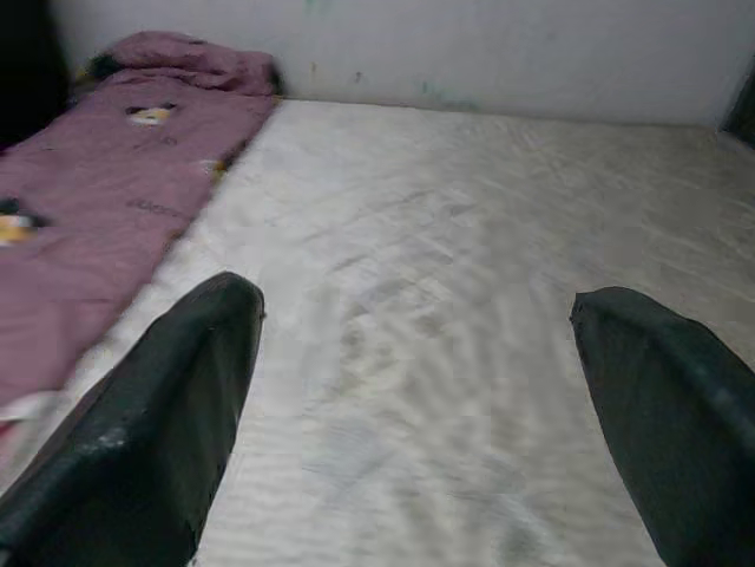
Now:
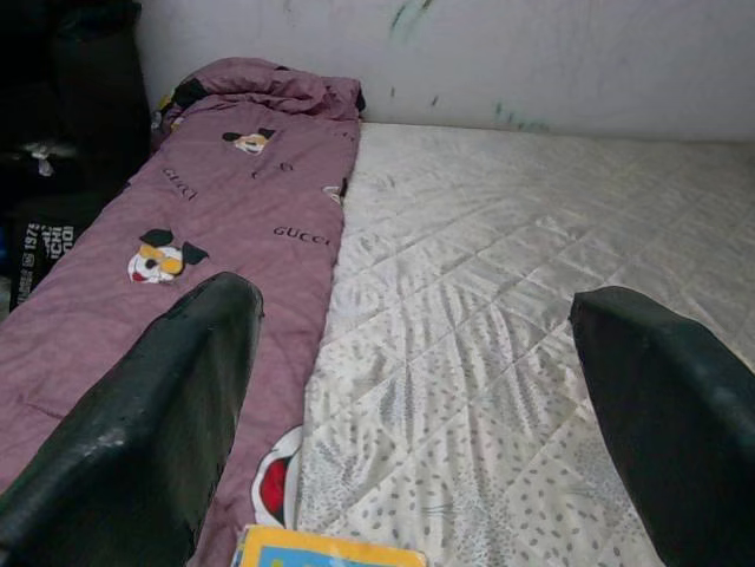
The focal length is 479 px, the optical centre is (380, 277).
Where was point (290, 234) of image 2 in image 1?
[141, 206]
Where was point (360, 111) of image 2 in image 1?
[277, 87]
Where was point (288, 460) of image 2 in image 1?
[18, 422]
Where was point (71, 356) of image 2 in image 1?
out of view
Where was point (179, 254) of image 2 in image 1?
[23, 222]
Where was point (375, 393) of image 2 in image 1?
hidden
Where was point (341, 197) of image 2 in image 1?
[220, 172]
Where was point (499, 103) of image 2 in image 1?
[425, 82]
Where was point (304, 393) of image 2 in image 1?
[79, 360]
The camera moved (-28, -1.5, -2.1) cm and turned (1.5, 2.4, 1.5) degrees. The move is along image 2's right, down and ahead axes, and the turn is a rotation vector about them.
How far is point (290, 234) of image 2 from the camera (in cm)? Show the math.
Same point in image 1: (141, 206)
Lens distortion: small
With the camera's turn undone = (141, 206) rotated by (-1.5, -2.4, -1.5) degrees = (115, 224)
Disparity in x = 115 - 290 = -175 px
Pixels from centre = 115 - 380 = -265 px
Depth = (focal length * move right - pixels from centre * move ahead) / disparity = (479 * (-28) - (-265) * (-2.1)) / (-175) = (-13412 - 556.5) / (-175) = -13968.5 / (-175) = 79.8 cm
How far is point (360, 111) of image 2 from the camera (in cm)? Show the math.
Same point in image 1: (277, 87)
Lens distortion: small
With the camera's turn undone = (277, 87) rotated by (-1.5, -2.4, -1.5) degrees = (252, 103)
Disparity in x = 252 - 360 = -108 px
Pixels from centre = 252 - 380 = -128 px
Depth = (focal length * move right - pixels from centre * move ahead) / disparity = (479 * (-28) - (-128) * (-2.1)) / (-108) = (-13412 - 268.8) / (-108) = -13680.8 / (-108) = 126.7 cm
